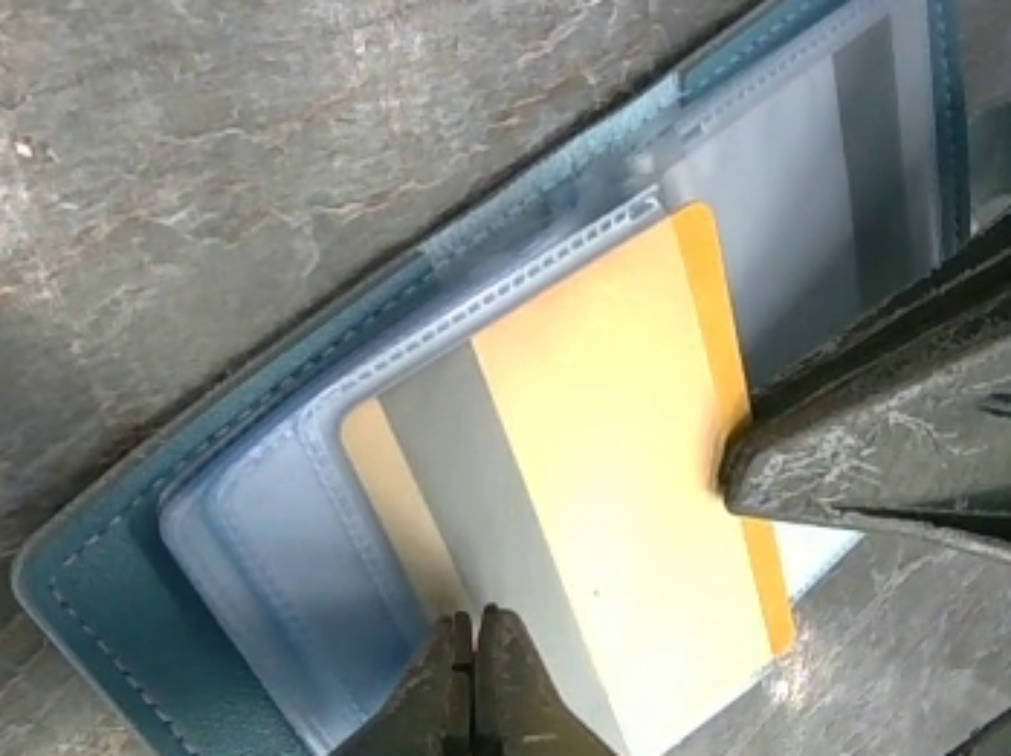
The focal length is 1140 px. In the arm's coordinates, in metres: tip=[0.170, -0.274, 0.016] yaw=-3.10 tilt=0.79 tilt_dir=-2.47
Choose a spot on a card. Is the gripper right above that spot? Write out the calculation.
Card: at (630, 464)
Spot straight below the gripper: (422, 612)
Gap right in the picture ≈ 0.027 m
Gap up in the picture ≈ 0.019 m
Picture right, in the arm's axes = (cos(yaw), sin(yaw)) = (cos(-3.10), sin(-3.10)) = (-0.999, -0.042)
Picture up, in the arm's axes = (-sin(yaw), cos(yaw)) = (0.042, -0.999)
Move = gap right × picture right + gap up × picture up = 0.027 × (-0.999, -0.042) + 0.019 × (0.042, -0.999) = (-0.026, -0.020) m
Goal = tip + move = (0.170, -0.274) + (-0.026, -0.020) = (0.144, -0.294) m
Distance to move = √((-0.026)² + (-0.020)²) = 0.033 m
Lined up (within 0.02 m)? 0.033 ≥ 0.02, so no
